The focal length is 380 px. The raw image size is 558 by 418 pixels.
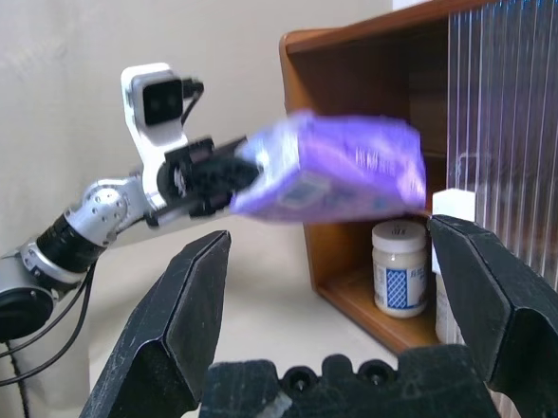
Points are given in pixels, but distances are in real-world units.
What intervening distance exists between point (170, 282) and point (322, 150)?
0.526 ft

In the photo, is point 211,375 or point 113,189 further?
point 113,189

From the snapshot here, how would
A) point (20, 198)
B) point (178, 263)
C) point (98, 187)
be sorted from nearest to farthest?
point (178, 263) < point (98, 187) < point (20, 198)

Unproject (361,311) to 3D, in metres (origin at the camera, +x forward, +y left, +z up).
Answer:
(0.359, -0.079, -0.099)

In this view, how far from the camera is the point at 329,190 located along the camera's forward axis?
236mm

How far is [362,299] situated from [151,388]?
0.333 meters

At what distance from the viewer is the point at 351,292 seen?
38.8 centimetres

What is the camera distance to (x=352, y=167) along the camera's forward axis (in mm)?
227

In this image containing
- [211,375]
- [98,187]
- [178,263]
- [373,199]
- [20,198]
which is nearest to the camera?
[211,375]

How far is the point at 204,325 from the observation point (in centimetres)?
8.3

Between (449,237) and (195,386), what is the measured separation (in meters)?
0.069

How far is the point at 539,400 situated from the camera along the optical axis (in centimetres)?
6.4

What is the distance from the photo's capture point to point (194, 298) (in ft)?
0.263

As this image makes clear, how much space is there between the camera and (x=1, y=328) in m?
0.318

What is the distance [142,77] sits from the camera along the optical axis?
0.871 feet

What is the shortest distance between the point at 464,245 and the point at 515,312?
0.88 inches

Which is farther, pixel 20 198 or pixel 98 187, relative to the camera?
pixel 20 198

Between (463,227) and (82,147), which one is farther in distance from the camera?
(82,147)

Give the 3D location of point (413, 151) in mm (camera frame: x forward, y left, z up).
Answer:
(246, -90, 39)

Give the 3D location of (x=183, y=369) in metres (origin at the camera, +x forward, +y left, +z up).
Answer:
(0.071, 0.018, -0.031)

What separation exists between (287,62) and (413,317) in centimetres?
25.2

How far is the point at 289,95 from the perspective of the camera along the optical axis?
308mm

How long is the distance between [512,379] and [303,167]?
0.166 m
